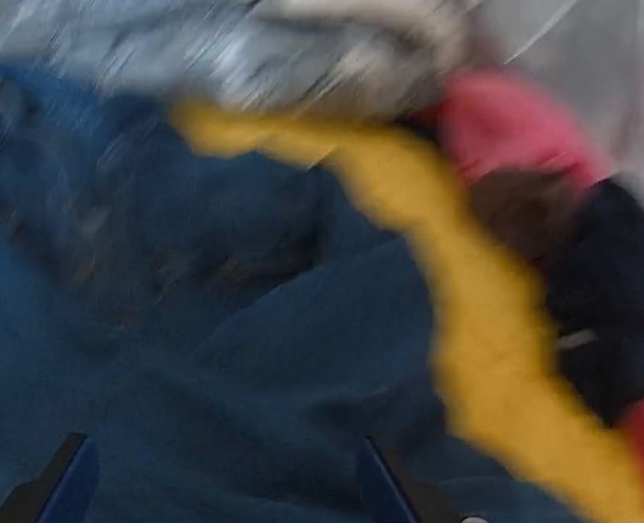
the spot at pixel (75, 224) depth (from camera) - 26 cm
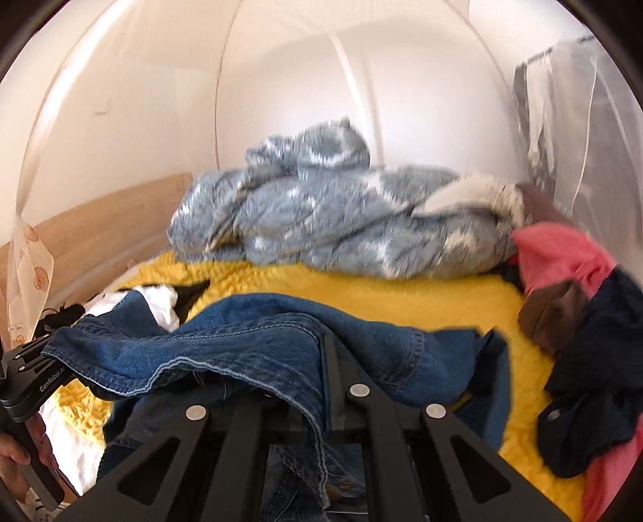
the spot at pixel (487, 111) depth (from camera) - 84 cm
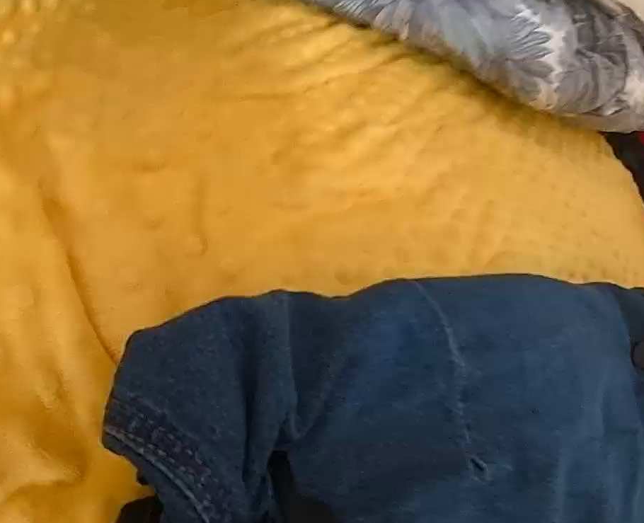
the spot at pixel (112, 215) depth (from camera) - 14 cm
